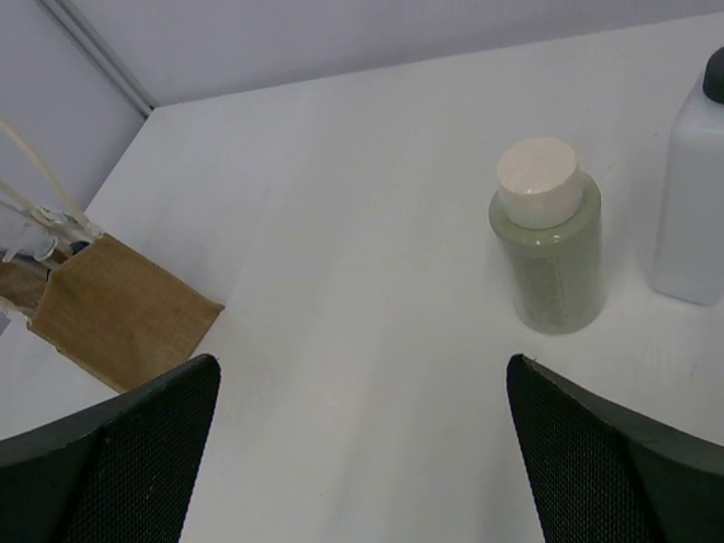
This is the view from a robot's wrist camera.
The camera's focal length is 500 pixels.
- would the bottle seen at (545, 203) be more than 10 centimetres across
Return JSON.
- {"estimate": false}
- What's the camera's distance to the bottle seen at (545, 203) (cm)? Return JSON.
- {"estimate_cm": 28}
